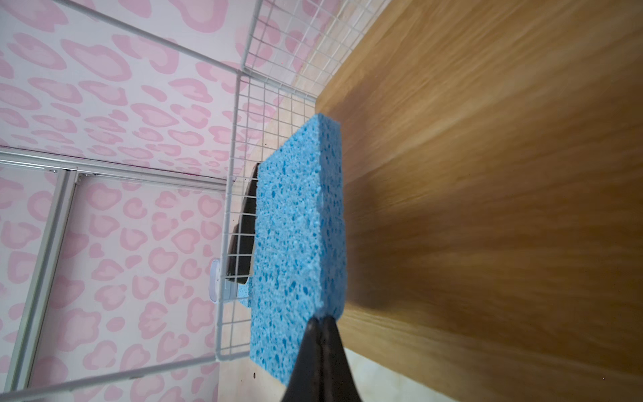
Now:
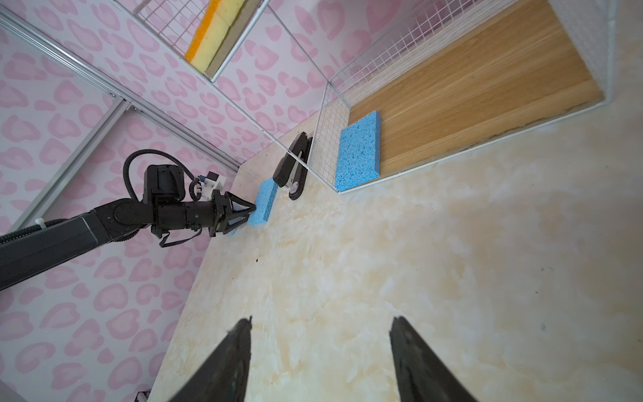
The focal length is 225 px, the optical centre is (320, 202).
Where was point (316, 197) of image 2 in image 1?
hidden
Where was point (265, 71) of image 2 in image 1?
[177, 74]
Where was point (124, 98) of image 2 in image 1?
[66, 169]
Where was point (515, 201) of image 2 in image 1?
out of view
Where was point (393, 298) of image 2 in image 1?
out of view
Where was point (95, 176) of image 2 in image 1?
[78, 270]
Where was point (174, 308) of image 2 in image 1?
[214, 368]
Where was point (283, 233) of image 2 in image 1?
hidden
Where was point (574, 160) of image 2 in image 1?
out of view
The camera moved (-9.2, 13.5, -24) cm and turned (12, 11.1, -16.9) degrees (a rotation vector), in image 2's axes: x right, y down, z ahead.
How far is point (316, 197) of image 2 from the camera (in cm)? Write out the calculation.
In image 1: hidden, so can't triangulate
Depth ~ 43.7 cm
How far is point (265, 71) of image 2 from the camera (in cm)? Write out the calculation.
In image 1: (177, 74)
Lens distortion: small, but non-square pixels can throw off triangulation
Depth ~ 58.1 cm
